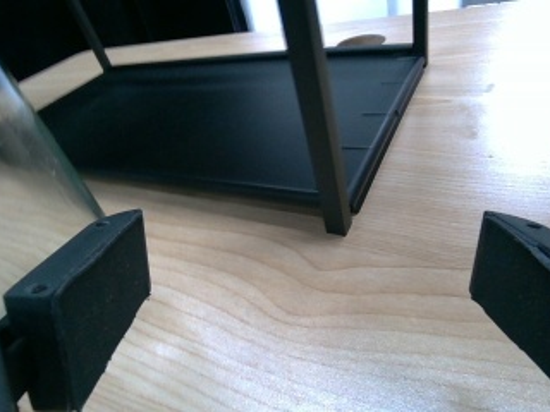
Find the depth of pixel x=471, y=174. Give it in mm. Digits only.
193
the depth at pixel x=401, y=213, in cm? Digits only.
18.3
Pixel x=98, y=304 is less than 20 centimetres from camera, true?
yes
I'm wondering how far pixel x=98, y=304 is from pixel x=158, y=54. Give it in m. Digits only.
0.535
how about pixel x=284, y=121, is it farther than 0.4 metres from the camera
no
